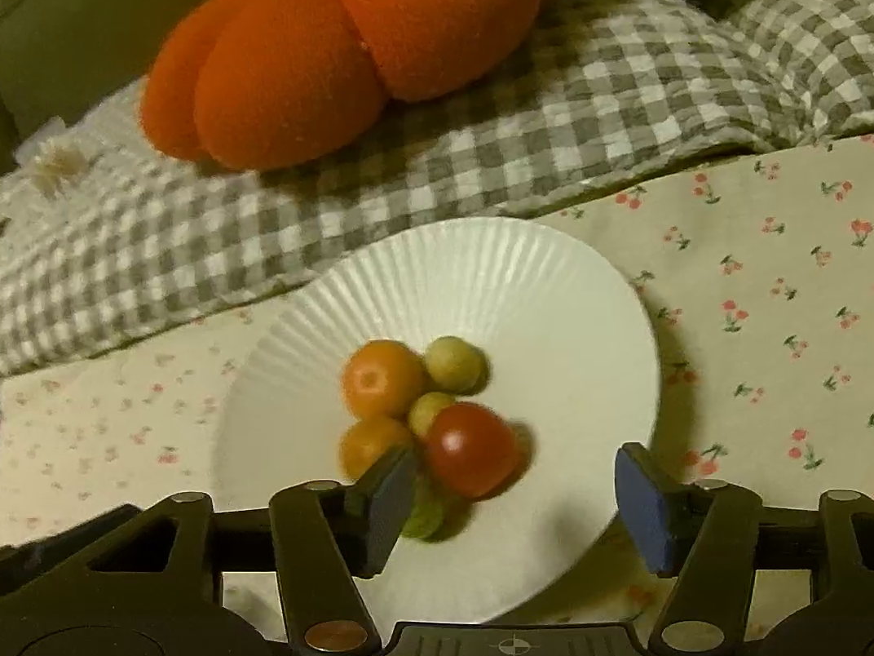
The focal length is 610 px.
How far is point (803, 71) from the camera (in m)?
0.364
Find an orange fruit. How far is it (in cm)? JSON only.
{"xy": [386, 379], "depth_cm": 27.4}
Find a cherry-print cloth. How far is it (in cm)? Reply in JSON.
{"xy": [862, 316], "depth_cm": 25.9}
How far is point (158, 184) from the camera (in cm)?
43.0
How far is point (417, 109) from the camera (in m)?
0.394
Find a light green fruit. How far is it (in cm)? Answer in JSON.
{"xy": [454, 365], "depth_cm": 28.4}
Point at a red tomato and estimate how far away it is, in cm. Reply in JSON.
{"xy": [472, 453], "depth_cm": 23.7}
